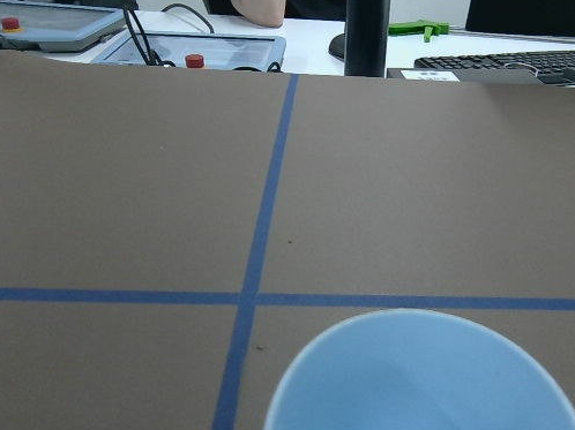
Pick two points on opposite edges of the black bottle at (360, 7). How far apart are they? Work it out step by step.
Physical size: about 6.6 cm
Edges: (346, 7), (388, 9)
Size in the image = sqrt((388 - 346)^2 + (9 - 7)^2) = 42 px
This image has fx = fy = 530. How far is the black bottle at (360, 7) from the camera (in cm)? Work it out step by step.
Distance = focal length * physical size / size in the image = 530 * 6.6 / 42 = 83.3 cm
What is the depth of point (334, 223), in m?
0.390
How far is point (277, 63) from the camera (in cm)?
89.9
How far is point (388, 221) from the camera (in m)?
0.396
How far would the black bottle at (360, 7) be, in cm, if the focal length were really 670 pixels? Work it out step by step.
Distance = focal length * physical size / size in the image = 670 * 6.6 / 42 = 105.3 cm
